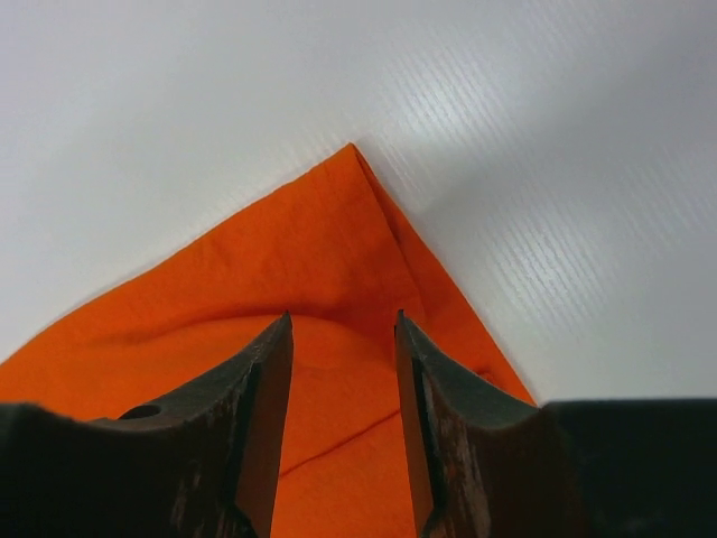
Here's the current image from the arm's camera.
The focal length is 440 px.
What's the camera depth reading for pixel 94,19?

19.3 centimetres

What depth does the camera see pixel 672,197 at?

17.7 centimetres

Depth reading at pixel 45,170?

21.3 centimetres

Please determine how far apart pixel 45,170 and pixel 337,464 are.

20.5 centimetres

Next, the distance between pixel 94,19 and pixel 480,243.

19.7 centimetres

